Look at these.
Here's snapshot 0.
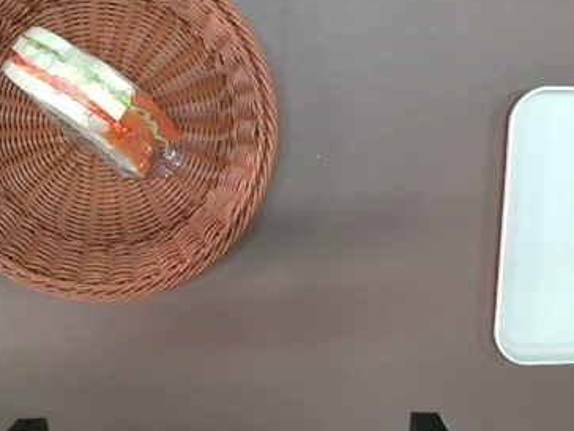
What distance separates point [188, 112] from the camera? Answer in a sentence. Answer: The depth at point [188, 112] is 536 millimeters.
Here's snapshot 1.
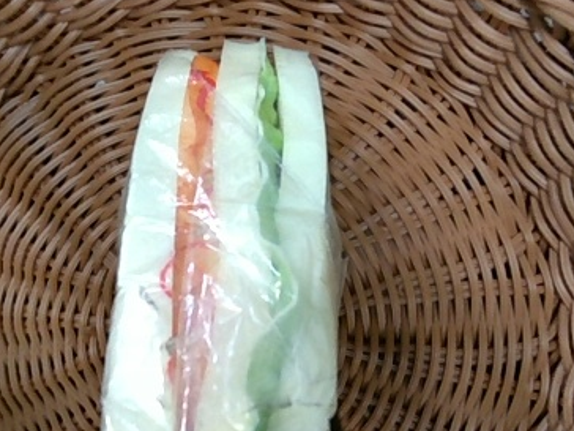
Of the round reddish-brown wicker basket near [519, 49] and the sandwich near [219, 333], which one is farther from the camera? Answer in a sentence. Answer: Of the sandwich near [219, 333] and the round reddish-brown wicker basket near [519, 49], the more remote from the camera is the round reddish-brown wicker basket.
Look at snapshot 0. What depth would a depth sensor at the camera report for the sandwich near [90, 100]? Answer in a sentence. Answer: Relative to the camera, the sandwich near [90, 100] sits at a depth of 426 millimeters.
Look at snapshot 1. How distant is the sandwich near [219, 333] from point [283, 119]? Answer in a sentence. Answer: Going straight from point [283, 119] to the sandwich near [219, 333] covers 64 millimeters.
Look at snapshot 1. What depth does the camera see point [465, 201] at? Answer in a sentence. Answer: Looking through the camera, point [465, 201] is about 202 millimeters away.
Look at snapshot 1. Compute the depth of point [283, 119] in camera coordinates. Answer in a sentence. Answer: Point [283, 119] is at a depth of 162 millimeters.
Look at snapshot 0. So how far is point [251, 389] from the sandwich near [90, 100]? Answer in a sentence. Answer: The actual distance between point [251, 389] and the sandwich near [90, 100] is close to 320 millimeters.
